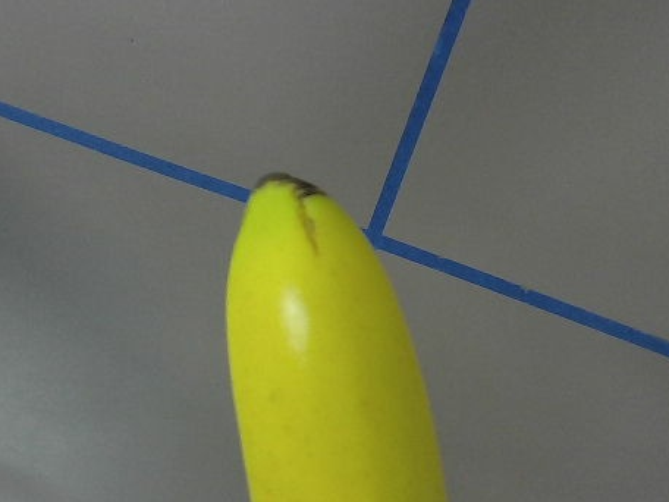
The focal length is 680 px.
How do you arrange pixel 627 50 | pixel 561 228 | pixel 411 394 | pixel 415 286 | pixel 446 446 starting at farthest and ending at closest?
1. pixel 446 446
2. pixel 415 286
3. pixel 561 228
4. pixel 627 50
5. pixel 411 394

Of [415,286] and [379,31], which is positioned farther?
[415,286]

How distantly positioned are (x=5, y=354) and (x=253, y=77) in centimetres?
30.0

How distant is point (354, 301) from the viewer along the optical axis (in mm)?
135

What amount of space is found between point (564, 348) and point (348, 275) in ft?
1.155

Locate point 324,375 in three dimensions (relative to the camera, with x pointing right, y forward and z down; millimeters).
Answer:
(-2, 129, 23)

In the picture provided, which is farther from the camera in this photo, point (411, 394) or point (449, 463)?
point (449, 463)

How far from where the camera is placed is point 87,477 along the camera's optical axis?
0.554m

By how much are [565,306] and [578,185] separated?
79mm

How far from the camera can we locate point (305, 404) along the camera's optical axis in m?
0.128

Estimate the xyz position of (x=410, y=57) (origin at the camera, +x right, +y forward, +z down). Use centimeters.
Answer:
(4.5, 40.1, -11.5)

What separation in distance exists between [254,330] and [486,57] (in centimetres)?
30.8

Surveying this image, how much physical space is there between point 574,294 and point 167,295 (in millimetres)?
275

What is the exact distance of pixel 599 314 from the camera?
44.0 cm

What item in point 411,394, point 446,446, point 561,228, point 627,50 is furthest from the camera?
point 446,446

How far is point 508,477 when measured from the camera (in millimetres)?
493

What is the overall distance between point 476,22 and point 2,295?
1.275ft

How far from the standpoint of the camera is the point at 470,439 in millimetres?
486

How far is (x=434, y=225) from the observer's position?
43.5 cm

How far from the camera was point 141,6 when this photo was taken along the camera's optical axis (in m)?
0.412

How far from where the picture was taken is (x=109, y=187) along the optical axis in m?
0.459

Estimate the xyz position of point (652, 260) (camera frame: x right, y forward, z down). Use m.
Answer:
(0.194, 0.422, 0.006)

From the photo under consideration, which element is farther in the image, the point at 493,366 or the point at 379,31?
the point at 493,366
